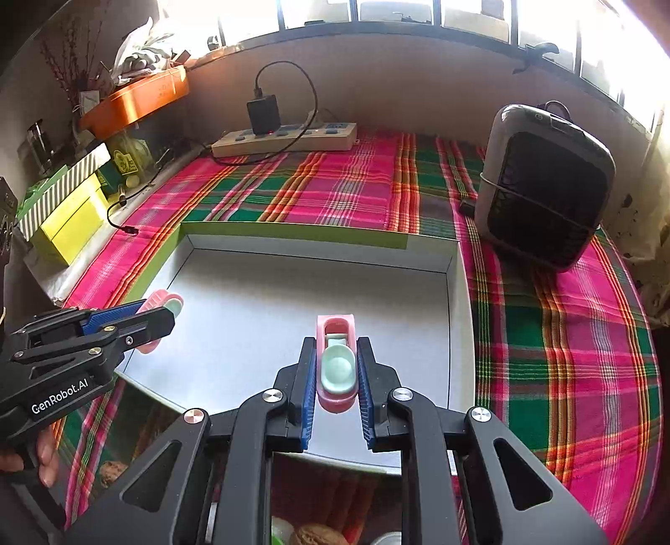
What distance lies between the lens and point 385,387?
0.08m

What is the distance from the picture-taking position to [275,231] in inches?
7.73

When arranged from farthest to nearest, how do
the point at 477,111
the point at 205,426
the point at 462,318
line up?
the point at 477,111 → the point at 462,318 → the point at 205,426

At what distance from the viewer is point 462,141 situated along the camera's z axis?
38.4cm

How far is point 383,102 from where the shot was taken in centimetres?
37.7

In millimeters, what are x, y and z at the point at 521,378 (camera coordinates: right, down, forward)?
(129, 66, 132)

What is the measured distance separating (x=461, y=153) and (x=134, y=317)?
0.47 m

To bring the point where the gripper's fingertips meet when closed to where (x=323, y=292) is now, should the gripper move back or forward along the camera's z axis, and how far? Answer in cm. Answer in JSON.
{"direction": "forward", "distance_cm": 6.0}

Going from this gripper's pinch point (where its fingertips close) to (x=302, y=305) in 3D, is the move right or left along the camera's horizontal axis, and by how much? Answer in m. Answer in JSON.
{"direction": "left", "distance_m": 0.023}

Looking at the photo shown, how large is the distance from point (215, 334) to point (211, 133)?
52.7cm

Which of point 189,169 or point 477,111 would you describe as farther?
point 189,169

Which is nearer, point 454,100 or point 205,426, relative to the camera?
point 205,426

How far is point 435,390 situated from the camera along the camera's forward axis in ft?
0.45

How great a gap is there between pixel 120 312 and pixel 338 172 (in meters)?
0.28

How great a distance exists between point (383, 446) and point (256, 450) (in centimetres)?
3.7

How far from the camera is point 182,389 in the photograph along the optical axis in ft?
0.48

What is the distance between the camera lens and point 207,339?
0.17m

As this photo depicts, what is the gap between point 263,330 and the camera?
17.4 cm

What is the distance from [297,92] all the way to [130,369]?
0.51 m

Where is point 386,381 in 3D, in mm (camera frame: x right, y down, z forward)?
(19, 36, 86)

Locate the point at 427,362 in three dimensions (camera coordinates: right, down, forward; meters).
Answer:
(0.060, 0.051, 0.149)

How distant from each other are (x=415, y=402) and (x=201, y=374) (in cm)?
14.6

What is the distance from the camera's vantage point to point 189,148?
1.571 feet

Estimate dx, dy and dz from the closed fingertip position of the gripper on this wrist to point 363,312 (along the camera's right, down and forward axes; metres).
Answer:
(0.020, -0.015, 0.047)

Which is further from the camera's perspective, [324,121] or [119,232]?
[324,121]

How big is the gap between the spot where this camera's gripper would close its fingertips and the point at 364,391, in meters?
0.05

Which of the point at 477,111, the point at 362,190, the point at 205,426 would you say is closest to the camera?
the point at 205,426
